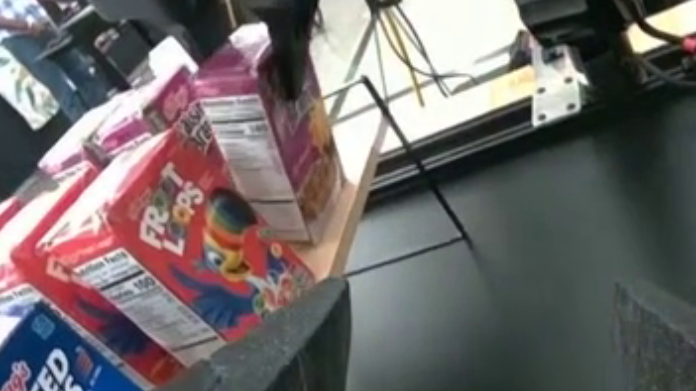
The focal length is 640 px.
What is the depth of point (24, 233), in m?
0.303
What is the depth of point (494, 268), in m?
0.532
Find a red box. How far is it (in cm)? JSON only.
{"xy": [14, 276], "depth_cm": 29.2}
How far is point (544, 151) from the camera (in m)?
0.622
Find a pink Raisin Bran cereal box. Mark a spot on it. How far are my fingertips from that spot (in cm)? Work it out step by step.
Where the fingertips would meet: pixel (483, 305), depth ≈ 11.0 cm
Pink Raisin Bran cereal box: pixel (274, 137), depth ≈ 36.3 cm
Ahead = object depth - fingertip depth = 36.3 - 11.0 = 25.3 cm
Right of the fingertips ≈ -9.4 cm
Down from the fingertips ≈ -5.0 cm
Total distance = √(ahead² + right² + down²) = √(25.3² + (-9.4)² + (-5.0)²) = 27.4 cm
